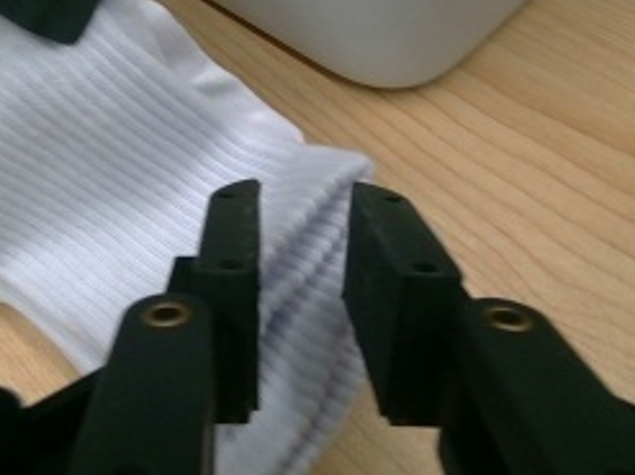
From this vantage point, how far off is pixel (165, 345) (cm)? Roughly is fine.
Answer:
6
In this photo, does pixel (219, 299) lie less than 4.6 cm from the point the shot was taken from?
Answer:
No
How much farther from the camera is pixel (232, 62) than pixel (566, 291) (cm)? Roughly is fine.
Answer:
4
what is distance of pixel (428, 291) to the camera
(in cm) Roughly is fine.
Answer:
8
Tell me how far into the scene pixel (150, 55) sits, measured from the camera. (in cm) Roughly is fine.
Answer:
13
